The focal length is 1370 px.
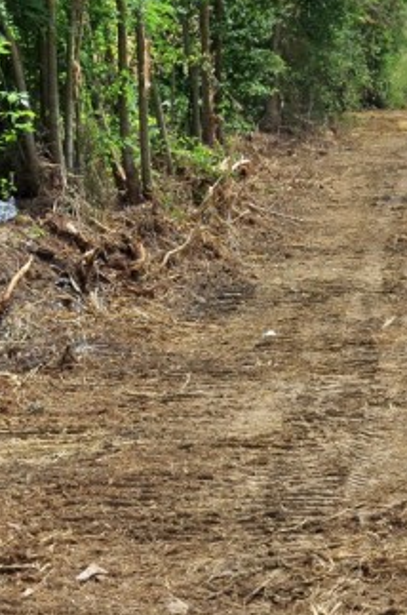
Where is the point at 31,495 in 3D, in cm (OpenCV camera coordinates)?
(-96, 106, 774)

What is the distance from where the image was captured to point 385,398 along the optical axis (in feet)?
31.5

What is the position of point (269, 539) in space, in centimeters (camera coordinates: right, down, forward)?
(33, 119, 697)

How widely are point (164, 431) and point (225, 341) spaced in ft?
8.75

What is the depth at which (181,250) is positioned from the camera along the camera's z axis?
14257 mm

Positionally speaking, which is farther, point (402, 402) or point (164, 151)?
point (164, 151)

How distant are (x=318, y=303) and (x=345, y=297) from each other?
0.36 m

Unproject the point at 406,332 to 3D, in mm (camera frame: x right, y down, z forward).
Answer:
(1729, 208, 11674)

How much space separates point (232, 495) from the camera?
7.67 metres

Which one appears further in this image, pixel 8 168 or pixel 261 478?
pixel 8 168

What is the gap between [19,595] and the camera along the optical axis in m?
6.40

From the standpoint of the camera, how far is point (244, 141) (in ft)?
77.8

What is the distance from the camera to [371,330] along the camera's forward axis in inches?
465

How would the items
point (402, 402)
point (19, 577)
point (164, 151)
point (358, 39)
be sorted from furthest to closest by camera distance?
point (358, 39) > point (164, 151) > point (402, 402) > point (19, 577)

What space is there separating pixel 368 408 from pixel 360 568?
2957 mm

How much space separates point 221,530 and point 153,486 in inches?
32.6

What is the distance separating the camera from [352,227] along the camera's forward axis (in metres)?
17.5

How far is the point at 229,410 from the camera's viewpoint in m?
9.47

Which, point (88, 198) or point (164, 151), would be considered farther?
point (164, 151)

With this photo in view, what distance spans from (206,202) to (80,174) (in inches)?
99.0

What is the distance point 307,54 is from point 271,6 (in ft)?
11.2

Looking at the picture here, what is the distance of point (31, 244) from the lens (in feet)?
41.3

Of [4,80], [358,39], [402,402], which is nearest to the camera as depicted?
[402,402]
